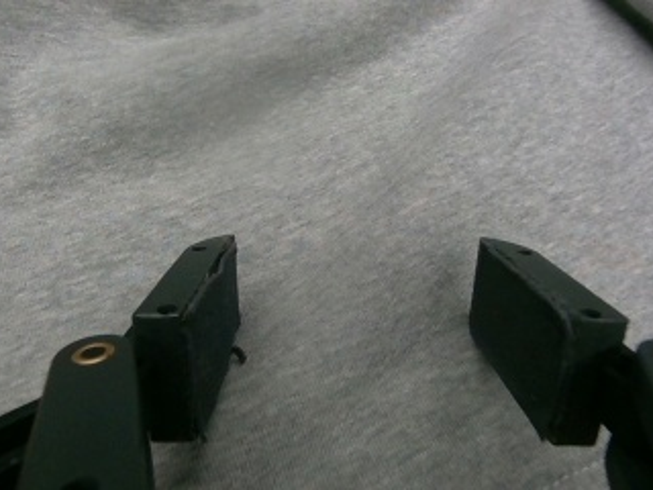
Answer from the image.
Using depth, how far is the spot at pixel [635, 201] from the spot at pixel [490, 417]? 94 millimeters
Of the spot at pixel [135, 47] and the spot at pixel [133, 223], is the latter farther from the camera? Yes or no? no
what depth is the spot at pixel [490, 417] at 92 millimeters
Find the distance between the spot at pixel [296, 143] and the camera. 156 millimeters
